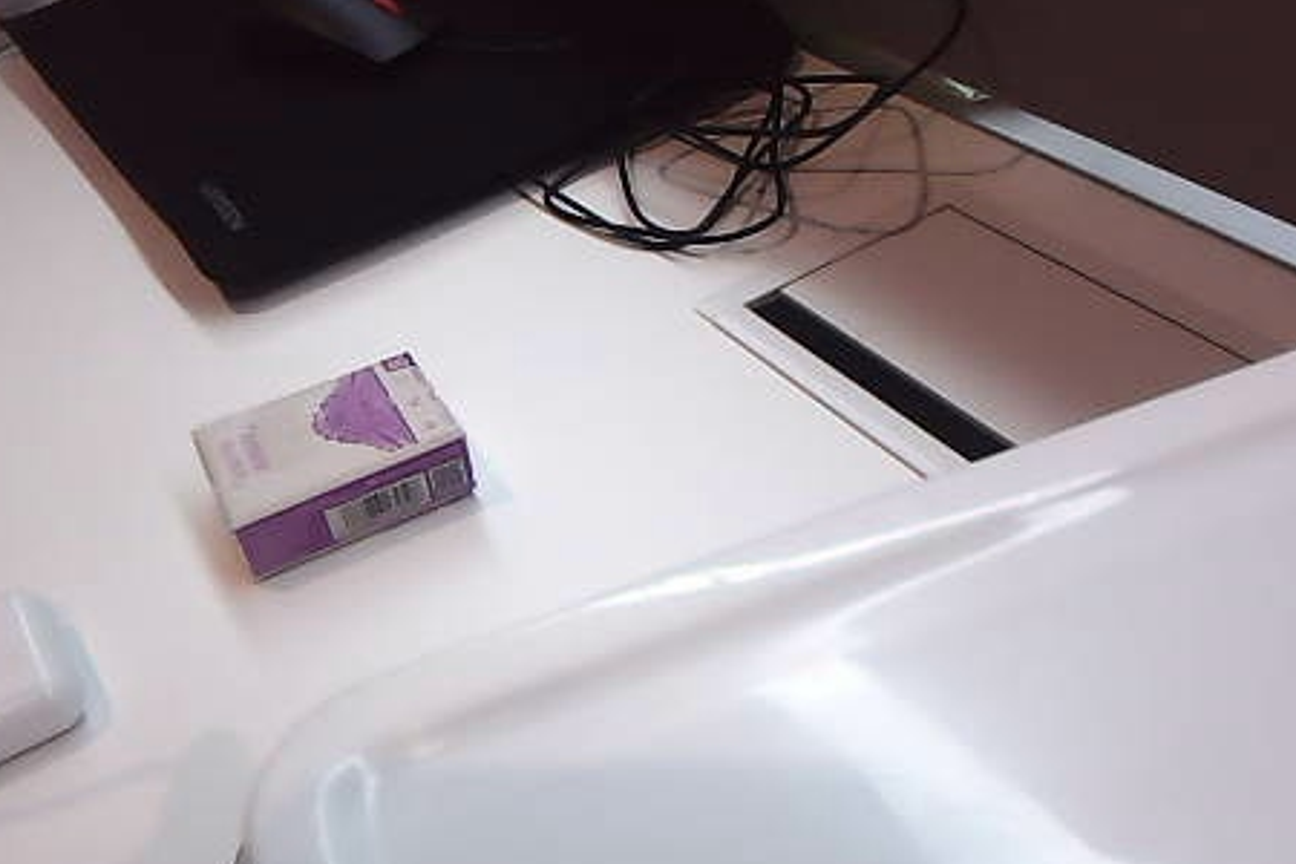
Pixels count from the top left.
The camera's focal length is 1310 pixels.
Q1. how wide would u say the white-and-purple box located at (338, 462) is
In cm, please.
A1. 7.5

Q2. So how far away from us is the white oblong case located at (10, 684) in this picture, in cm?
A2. 36.0

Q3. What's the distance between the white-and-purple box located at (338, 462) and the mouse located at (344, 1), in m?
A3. 0.313

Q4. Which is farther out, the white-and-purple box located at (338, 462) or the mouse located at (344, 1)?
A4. mouse

